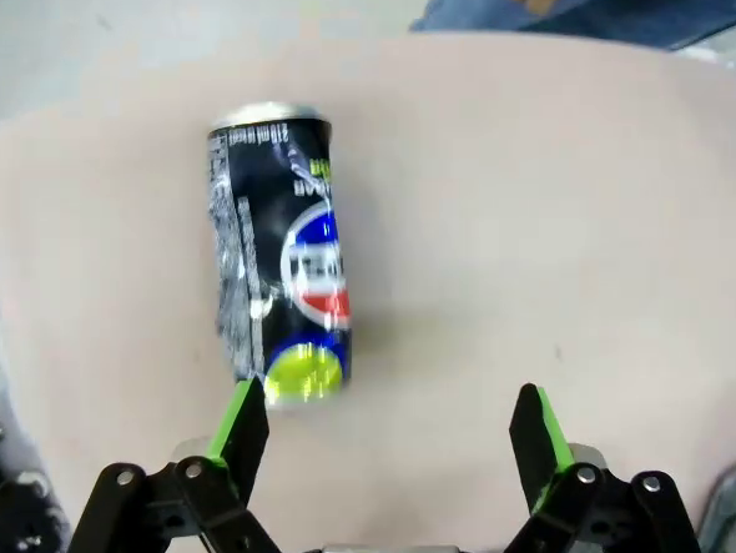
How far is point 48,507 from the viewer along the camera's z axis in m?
1.05

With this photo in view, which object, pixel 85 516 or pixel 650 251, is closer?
pixel 85 516

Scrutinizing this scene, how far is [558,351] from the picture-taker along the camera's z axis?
23.1 cm

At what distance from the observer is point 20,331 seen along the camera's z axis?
0.21 m

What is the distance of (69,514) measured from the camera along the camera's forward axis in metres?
0.23

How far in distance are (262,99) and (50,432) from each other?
0.755ft

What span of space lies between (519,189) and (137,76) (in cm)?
20.2

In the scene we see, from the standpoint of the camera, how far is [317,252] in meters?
0.17

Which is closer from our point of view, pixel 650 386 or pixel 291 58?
pixel 291 58

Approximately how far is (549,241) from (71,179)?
0.25m

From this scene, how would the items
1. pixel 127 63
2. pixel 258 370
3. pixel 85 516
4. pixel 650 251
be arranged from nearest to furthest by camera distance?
pixel 85 516, pixel 258 370, pixel 650 251, pixel 127 63

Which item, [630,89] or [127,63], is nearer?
[630,89]

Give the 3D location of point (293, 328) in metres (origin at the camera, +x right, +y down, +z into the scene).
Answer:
(-0.029, 0.020, 0.173)

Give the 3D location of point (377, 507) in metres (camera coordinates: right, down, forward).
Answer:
(0.006, 0.133, 0.237)

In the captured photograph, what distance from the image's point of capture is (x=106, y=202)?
0.20 metres

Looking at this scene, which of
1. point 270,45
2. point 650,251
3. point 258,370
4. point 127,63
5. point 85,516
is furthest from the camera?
point 127,63

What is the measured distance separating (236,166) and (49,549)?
1557 mm

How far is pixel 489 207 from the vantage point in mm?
216

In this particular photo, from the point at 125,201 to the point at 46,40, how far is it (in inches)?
46.61

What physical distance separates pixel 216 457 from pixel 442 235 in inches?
5.92

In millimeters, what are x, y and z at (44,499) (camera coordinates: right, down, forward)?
(-1042, 717, 1060)

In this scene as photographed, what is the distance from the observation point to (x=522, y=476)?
0.401ft

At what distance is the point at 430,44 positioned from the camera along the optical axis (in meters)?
0.20
